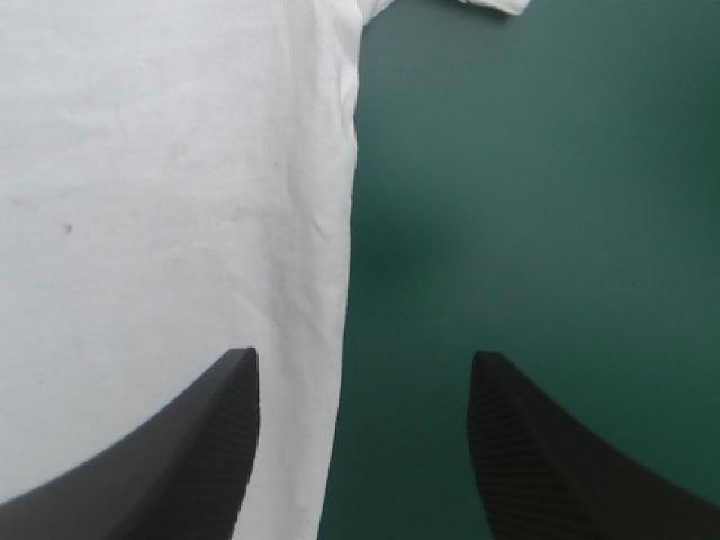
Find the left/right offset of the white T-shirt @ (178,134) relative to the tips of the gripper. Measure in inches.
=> 2.2 in left, more or less.
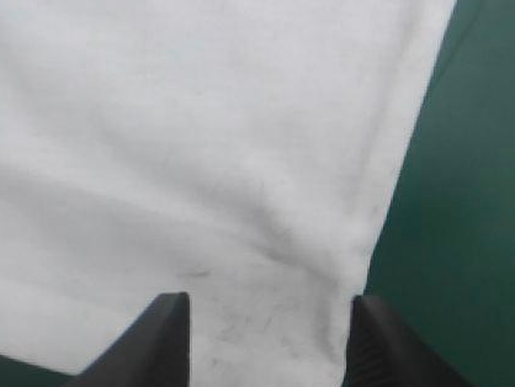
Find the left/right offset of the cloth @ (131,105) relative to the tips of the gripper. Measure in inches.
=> 1.5 in left, more or less.
